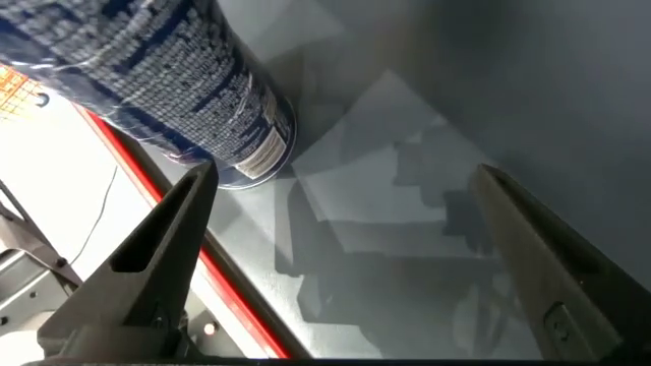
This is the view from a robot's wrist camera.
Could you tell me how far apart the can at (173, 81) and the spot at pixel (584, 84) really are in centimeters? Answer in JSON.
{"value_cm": 21.5}

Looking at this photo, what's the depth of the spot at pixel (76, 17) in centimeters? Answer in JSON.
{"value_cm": 7.0}

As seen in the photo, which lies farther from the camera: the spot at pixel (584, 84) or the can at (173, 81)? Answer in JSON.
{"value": "spot at pixel (584, 84)"}

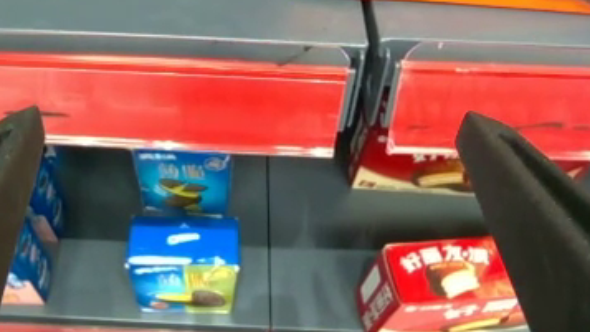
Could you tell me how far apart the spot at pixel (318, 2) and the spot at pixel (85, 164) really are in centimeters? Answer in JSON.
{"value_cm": 47.9}

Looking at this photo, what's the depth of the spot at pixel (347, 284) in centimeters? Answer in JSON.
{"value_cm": 60.6}

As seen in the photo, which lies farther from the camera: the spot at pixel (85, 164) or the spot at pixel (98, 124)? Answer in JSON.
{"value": "spot at pixel (85, 164)"}

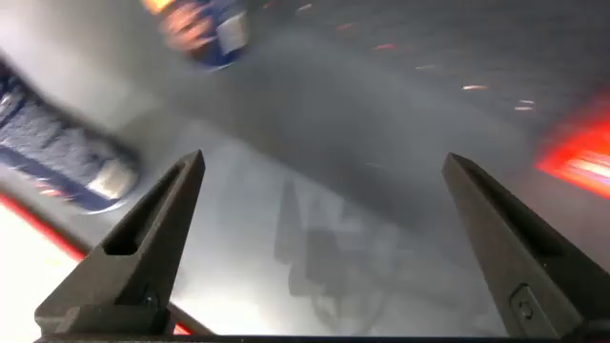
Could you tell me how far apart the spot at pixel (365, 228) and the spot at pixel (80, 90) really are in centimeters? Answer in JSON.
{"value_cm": 37.3}

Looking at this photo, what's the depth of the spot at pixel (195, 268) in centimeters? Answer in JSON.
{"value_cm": 27.6}

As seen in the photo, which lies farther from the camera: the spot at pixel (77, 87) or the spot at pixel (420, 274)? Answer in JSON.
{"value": "spot at pixel (77, 87)"}

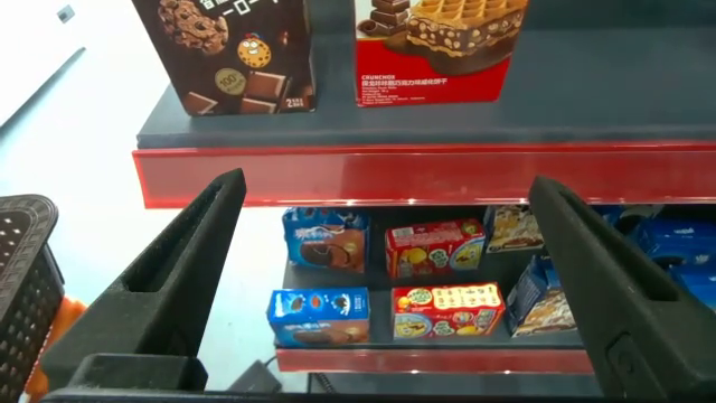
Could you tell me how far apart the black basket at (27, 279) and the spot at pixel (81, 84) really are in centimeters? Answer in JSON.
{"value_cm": 244.0}

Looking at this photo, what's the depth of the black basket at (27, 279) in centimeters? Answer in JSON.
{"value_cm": 24.5}

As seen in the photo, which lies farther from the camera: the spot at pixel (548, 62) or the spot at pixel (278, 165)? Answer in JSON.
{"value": "spot at pixel (548, 62)"}

